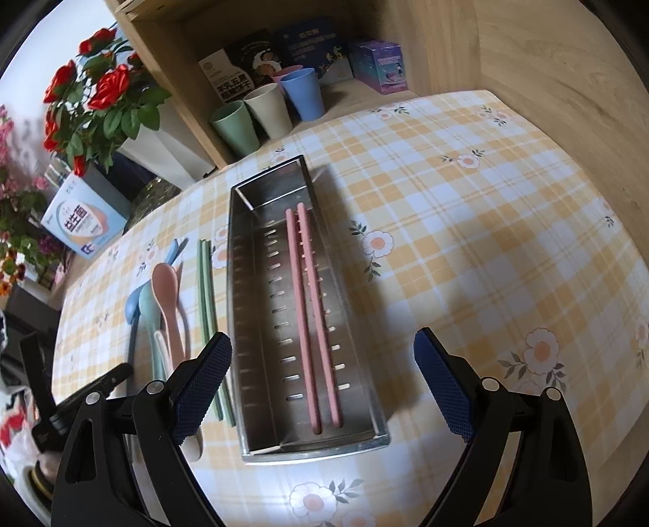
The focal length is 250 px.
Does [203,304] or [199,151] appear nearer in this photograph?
[203,304]

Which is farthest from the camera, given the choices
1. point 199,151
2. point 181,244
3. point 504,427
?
point 199,151

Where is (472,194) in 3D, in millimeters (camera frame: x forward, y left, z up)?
(221, -160, 79)

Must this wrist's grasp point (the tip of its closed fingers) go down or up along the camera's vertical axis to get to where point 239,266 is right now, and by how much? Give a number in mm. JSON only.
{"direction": "up", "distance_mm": 39}

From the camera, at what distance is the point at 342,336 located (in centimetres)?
19.1

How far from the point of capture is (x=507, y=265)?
6.88 inches

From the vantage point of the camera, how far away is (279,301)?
0.23m

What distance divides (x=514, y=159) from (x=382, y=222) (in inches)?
8.39

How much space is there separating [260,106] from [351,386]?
45.0cm

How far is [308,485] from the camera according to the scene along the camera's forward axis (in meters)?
0.14

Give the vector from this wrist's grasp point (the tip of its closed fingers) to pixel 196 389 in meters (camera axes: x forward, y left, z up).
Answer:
(-0.054, 0.046, -0.007)

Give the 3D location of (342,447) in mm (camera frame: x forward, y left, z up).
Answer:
(115, -13, -100)

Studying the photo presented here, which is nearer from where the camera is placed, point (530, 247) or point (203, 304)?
point (530, 247)

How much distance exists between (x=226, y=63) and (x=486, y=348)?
0.65 m

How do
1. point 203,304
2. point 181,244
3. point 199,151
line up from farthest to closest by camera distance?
point 199,151
point 181,244
point 203,304

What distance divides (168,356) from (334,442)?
19.9cm

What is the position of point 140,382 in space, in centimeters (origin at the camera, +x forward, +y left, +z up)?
(22.9, 22.4, -14.1)

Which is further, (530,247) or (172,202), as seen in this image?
(172,202)

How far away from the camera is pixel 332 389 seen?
0.17 metres

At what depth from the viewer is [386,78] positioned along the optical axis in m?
0.40

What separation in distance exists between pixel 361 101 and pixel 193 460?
2.087 feet

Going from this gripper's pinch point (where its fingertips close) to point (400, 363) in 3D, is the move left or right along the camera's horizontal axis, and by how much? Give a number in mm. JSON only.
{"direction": "right", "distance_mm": 57}

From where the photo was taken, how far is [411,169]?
0.862 ft

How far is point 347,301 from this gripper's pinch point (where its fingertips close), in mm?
41

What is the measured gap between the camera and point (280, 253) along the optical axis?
0.26 meters

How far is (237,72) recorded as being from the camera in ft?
1.34

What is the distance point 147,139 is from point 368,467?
52.4cm
